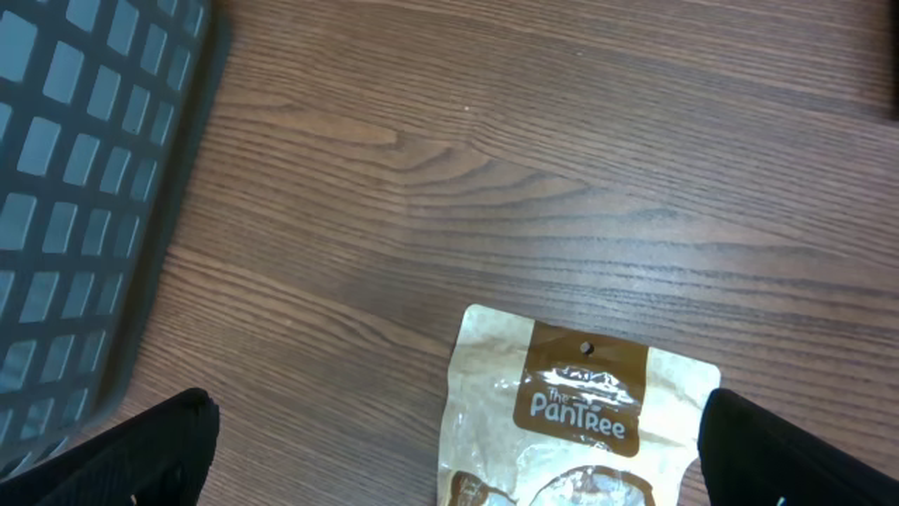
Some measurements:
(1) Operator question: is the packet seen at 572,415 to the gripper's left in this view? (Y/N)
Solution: N
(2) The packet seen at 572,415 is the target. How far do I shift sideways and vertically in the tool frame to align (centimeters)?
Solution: right: 7.1 centimeters / down: 12.8 centimeters
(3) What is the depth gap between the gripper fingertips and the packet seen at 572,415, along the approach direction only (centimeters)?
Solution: roughly 12.6 centimeters
